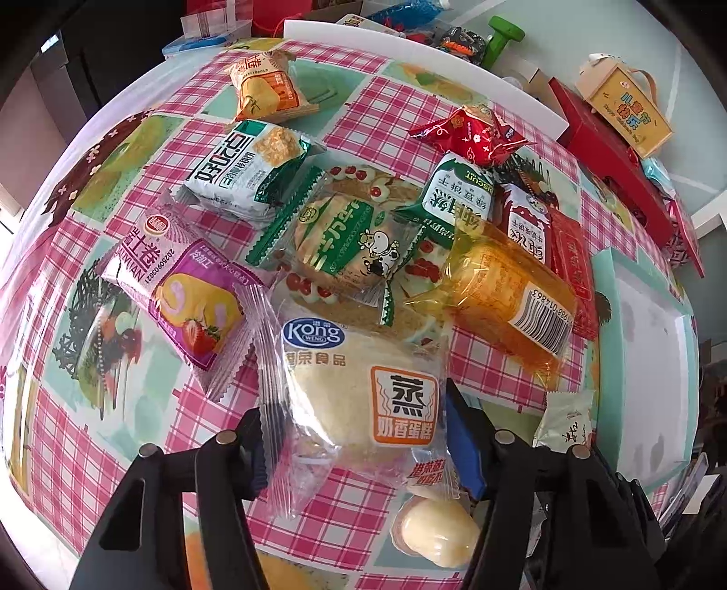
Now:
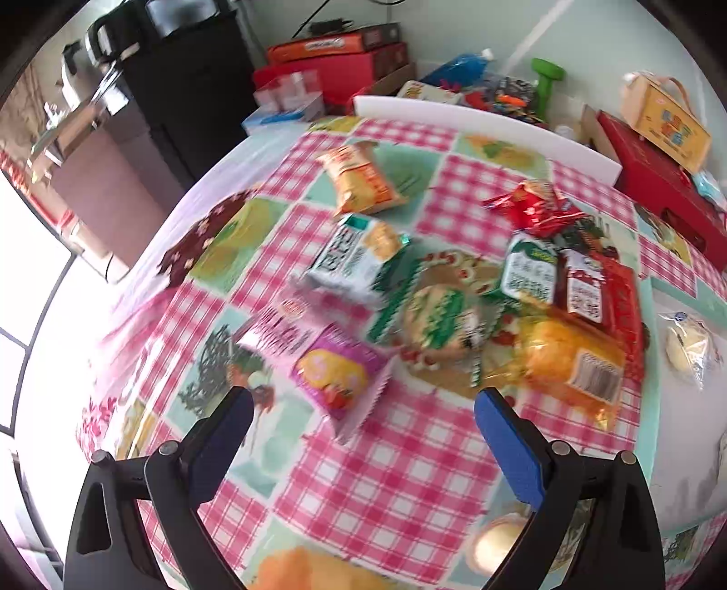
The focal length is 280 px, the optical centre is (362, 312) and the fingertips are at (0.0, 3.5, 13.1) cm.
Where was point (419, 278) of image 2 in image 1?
[317, 189]
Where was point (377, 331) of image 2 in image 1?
[258, 252]
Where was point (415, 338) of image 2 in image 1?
[305, 259]
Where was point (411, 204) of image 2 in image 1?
[321, 116]
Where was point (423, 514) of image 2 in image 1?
[330, 489]
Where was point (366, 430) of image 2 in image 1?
[246, 382]
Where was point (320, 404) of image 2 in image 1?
[181, 347]
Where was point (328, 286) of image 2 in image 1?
[205, 200]
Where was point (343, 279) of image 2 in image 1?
[221, 189]
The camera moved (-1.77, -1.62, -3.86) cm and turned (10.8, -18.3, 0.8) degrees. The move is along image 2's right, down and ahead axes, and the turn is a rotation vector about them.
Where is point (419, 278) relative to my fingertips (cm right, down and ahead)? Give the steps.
In image 1: (317, 189)
Lens distortion: too large to triangulate
Depth ≈ 18.9 cm
Right of the camera = (x − centre x) × depth ÷ focal length = (419 − 362) × 18.9 ÷ 280 = 3.8 cm
Down from the camera = (y − centre y) × depth ÷ focal length = (278 − 312) × 18.9 ÷ 280 = -2.3 cm
From the fingertips = (right, down, depth) − fingertips = (3.8, -2.3, 18.9) − (0.0, 3.5, 13.1) = (3.8, -5.8, 5.8) cm
Between the fingers? no
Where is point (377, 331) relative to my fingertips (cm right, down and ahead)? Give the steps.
In image 1: (258, 252)
Lens distortion: too large to triangulate
Depth ≈ 18.6 cm
Right of the camera = (x − centre x) × depth ÷ focal length = (377 − 362) × 18.6 ÷ 280 = 1.0 cm
Down from the camera = (y − centre y) × depth ÷ focal length = (331 − 312) × 18.6 ÷ 280 = 1.3 cm
From the fingertips = (right, down, depth) − fingertips = (1.0, 1.3, 18.6) − (0.0, 3.5, 13.1) = (1.0, -2.2, 5.5) cm
Between the fingers? no
